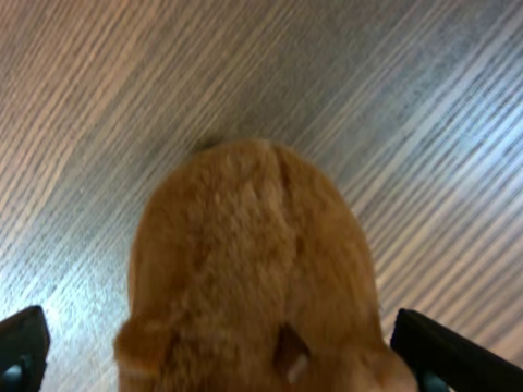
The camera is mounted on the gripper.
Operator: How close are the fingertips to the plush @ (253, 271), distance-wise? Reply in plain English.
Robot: The straight-line distance between the gripper tips and the plush @ (253, 271) is 2.3 cm.
